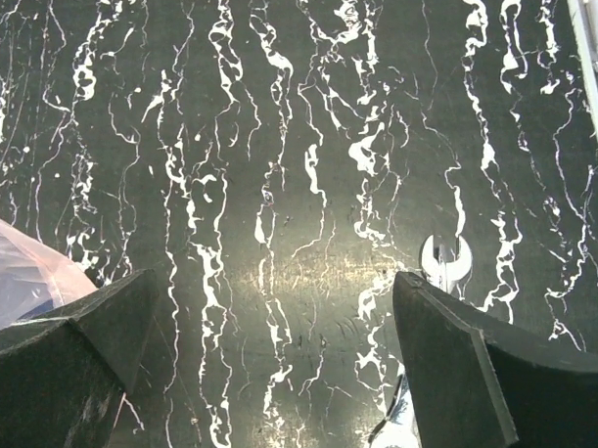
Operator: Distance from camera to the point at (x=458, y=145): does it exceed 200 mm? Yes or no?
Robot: yes
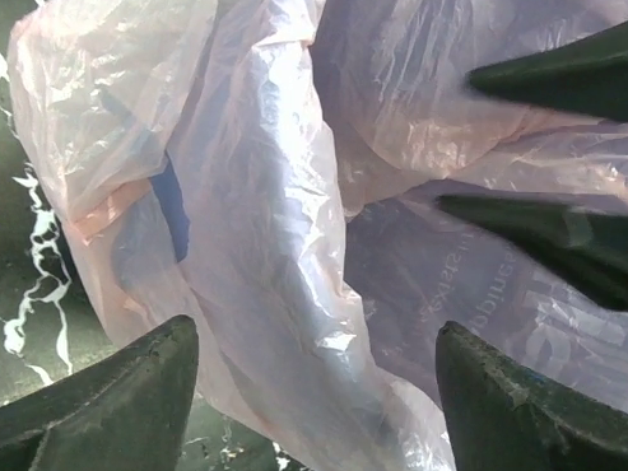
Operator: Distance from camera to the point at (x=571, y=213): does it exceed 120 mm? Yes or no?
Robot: yes
